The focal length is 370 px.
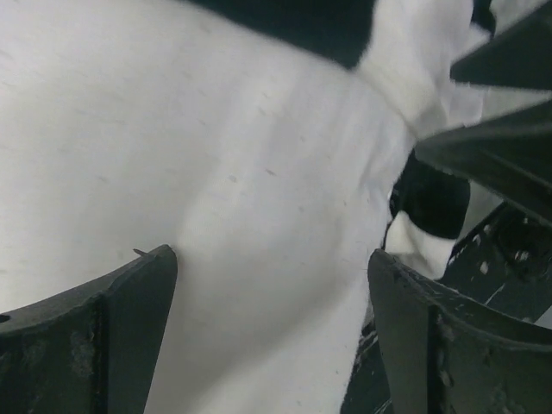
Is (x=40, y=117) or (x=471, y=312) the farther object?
(x=40, y=117)

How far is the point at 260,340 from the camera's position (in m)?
0.17

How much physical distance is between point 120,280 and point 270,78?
105 millimetres

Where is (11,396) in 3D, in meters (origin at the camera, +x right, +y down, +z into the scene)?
(-0.044, 0.031, 0.062)

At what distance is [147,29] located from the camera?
144 millimetres

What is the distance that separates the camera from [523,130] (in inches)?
5.60

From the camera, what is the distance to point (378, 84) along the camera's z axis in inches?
7.43

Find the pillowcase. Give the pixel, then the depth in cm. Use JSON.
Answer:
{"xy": [432, 203], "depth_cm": 26.6}

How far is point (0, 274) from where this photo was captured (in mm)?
129

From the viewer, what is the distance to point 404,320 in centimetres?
10.1

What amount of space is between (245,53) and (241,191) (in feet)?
0.19

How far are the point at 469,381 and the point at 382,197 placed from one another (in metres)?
0.14

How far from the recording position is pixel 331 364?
0.626 ft

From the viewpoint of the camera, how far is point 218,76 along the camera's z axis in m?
0.15

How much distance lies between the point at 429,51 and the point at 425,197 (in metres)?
0.11

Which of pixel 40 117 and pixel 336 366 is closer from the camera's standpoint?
pixel 40 117

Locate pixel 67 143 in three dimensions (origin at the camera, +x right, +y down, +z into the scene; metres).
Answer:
(-0.075, -0.023, 0.136)
